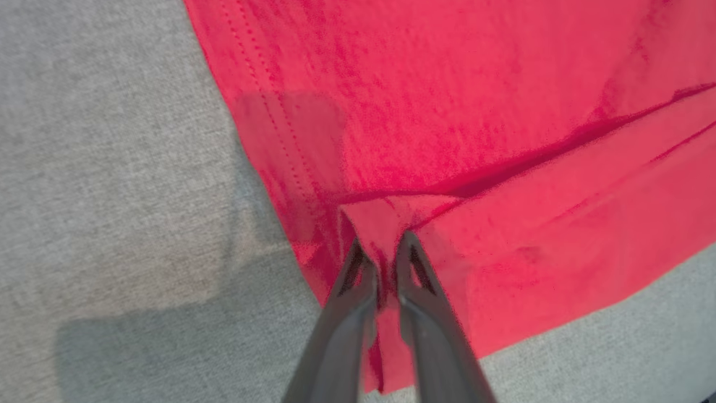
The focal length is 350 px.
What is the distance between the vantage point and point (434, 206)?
128 millimetres

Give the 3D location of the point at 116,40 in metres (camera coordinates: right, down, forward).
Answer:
(-0.074, -0.049, 0.115)

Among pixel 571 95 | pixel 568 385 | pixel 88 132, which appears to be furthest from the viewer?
pixel 568 385

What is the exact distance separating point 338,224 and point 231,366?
64 millimetres

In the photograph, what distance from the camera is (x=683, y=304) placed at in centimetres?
17.8

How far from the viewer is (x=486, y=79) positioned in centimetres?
13.3

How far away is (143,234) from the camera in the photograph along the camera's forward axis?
0.12m

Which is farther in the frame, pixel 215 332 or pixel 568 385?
pixel 568 385

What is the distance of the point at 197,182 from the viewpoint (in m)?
0.12

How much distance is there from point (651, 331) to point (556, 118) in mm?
141

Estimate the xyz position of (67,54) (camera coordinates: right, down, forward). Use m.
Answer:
(-0.087, -0.044, 0.113)

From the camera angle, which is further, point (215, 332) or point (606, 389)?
point (606, 389)

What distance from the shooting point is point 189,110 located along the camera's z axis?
0.12 m

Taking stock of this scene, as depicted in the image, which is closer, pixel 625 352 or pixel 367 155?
pixel 367 155

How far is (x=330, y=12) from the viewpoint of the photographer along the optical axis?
0.12 meters

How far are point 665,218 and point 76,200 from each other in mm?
242

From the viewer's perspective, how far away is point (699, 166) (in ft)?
0.51

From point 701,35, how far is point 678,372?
0.643 ft

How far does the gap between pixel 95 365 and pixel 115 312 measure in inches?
0.78

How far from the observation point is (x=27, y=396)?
4.66 inches

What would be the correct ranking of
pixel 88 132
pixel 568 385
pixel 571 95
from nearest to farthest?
pixel 88 132
pixel 571 95
pixel 568 385

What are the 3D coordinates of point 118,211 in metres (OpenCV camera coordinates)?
(-0.075, 0.003, 0.118)
